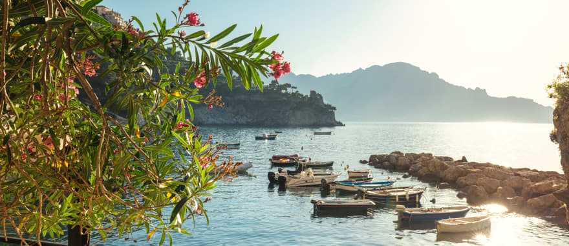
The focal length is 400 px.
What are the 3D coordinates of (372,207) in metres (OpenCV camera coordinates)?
(7.14, 6.87, 32.78)

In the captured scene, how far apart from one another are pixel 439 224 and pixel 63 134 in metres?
26.0

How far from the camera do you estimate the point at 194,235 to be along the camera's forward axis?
83.3 feet

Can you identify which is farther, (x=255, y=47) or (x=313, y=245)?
(x=313, y=245)

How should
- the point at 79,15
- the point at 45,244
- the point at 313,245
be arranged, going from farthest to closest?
1. the point at 313,245
2. the point at 45,244
3. the point at 79,15

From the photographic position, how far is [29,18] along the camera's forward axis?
3.02 m

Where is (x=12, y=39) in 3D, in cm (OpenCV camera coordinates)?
(-248, -76, 367)

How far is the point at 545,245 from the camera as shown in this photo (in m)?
24.3

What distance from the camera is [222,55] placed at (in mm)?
3793

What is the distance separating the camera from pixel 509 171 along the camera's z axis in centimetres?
5031

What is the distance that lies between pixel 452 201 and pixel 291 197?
1496 centimetres

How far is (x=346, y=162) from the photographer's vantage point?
75.7 metres

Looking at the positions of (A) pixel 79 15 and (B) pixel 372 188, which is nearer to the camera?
(A) pixel 79 15

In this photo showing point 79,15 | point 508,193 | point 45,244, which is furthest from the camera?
point 508,193

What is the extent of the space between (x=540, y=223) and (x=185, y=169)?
1261 inches

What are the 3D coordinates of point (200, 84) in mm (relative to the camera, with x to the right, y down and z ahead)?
(-902, -411, 4301)

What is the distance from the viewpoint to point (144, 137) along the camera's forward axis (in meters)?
4.05

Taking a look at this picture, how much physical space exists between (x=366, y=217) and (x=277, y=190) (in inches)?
550

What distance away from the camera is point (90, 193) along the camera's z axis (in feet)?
11.8

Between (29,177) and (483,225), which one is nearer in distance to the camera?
(29,177)

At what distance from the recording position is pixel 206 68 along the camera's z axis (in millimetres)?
3943

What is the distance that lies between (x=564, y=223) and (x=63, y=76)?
33732 mm

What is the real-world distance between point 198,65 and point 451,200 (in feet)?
126
